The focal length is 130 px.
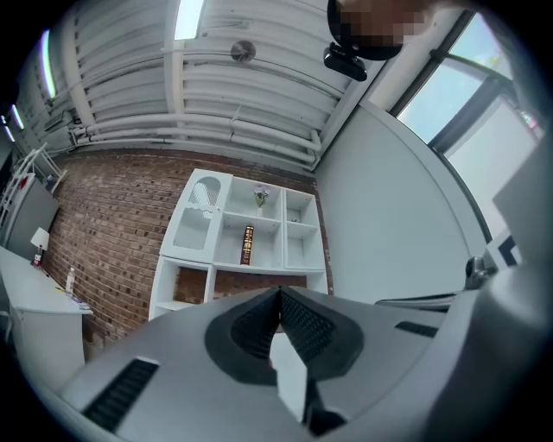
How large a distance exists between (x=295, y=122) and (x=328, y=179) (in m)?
0.85

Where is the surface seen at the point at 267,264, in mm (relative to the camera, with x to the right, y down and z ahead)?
(-69, 329, 951)

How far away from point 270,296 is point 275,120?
6.078ft

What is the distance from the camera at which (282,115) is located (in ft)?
4.38

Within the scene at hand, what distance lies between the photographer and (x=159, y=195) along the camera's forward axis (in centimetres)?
98.5

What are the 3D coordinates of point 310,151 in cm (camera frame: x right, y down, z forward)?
(41.9, -85.9, 147.0)

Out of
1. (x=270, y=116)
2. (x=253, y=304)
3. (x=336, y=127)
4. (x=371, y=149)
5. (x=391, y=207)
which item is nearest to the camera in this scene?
(x=253, y=304)

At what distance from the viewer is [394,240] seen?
681 millimetres

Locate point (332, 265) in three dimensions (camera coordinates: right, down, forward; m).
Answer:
(0.549, 0.441, 1.196)

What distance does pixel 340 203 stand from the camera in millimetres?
1226

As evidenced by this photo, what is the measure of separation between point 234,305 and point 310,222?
1.03 metres

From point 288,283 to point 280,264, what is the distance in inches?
13.65

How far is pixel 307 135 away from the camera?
1.55 metres

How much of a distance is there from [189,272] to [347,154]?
1.78 meters

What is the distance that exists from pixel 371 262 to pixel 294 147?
1474 mm

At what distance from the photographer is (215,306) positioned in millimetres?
71

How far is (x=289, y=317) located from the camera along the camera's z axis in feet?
0.30

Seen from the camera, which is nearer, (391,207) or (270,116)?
(391,207)

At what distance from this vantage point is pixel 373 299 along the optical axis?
28.08 inches

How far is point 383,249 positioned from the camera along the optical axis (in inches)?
29.42

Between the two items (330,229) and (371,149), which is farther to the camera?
(330,229)

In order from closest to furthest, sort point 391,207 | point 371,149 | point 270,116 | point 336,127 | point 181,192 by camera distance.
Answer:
point 391,207 → point 371,149 → point 181,192 → point 336,127 → point 270,116

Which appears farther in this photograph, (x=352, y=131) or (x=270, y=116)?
(x=270, y=116)
